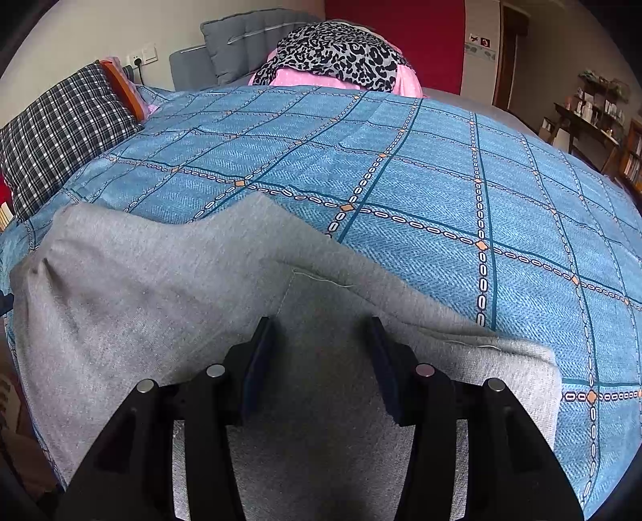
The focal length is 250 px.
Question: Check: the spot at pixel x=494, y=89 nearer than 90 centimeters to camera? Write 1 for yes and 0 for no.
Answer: 0

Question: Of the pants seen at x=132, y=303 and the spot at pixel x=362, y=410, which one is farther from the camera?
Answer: the pants seen at x=132, y=303

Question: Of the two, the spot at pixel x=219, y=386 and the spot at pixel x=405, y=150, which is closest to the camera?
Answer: the spot at pixel x=219, y=386

